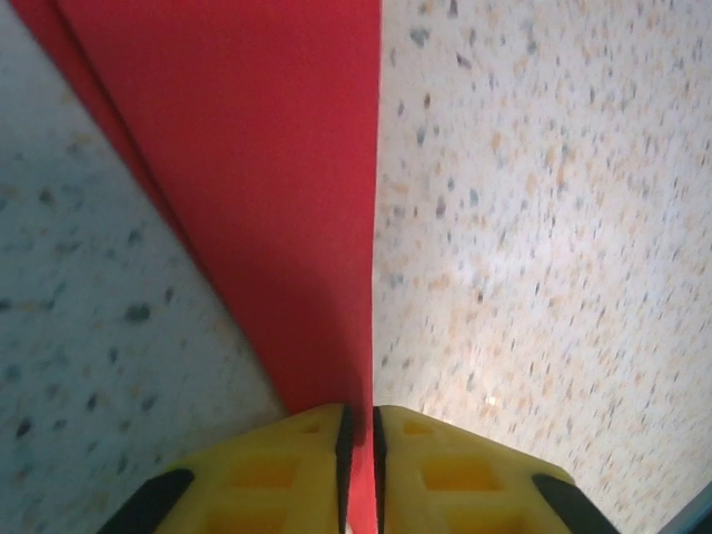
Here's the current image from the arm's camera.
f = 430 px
The approach-axis offset between the TCP and the red sheet at 246,100 is 6 mm.
To bring the tool in line with the red sheet at 246,100, nudge it left.
